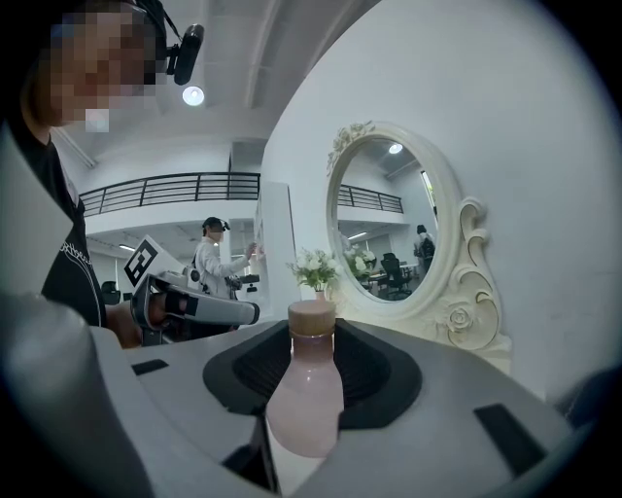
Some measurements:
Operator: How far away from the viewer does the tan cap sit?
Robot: About 90mm
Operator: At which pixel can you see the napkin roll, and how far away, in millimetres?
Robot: This photo doesn't show any napkin roll.
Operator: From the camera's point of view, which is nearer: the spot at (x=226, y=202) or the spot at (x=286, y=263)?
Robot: The spot at (x=286, y=263)
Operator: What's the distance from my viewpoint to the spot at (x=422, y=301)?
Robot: About 301mm
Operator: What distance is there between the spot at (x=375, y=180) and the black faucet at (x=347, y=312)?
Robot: I can't spot any black faucet.
